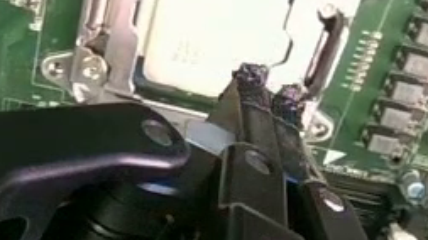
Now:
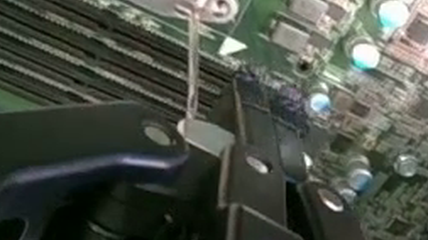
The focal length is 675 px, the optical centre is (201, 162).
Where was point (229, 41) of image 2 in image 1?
[330, 153]
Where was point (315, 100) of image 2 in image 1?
[412, 187]
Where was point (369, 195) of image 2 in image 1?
out of view
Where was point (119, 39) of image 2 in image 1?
hidden
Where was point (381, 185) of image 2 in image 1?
out of view
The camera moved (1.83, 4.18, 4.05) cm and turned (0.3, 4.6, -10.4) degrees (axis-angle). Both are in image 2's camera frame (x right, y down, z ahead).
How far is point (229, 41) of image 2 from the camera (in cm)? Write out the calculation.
Match in image 1: (330, 153)
Lens distortion: small
Without the rotation = (330, 153) rotated by (-0.3, -4.6, 10.4) degrees = (274, 175)
Parallax in y = 175 - 41 = 134 px
Pixels from centre = 175 - 162 = 13 px
Depth = (focal length * move down - pixels from centre * move ahead) / parallax = (675 * 4.18 - 13 * 4.05) / 134 = (2821.5 - 52.65) / 134 = 2768.85 / 134 = 20.7 cm
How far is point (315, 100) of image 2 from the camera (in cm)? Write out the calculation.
Match in image 1: (412, 187)
Lens distortion: small
Without the rotation = (412, 187) rotated by (-0.3, -4.6, 10.4) degrees = (346, 222)
Parallax in y = 222 - 100 = 122 px
Pixels from centre = 222 - 162 = 60 px
Depth = (focal length * move down - pixels from centre * move ahead) / parallax = (675 * 4.18 - 60 * 4.05) / 122 = (2821.5 - 243) / 122 = 2578.5 / 122 = 21.1 cm
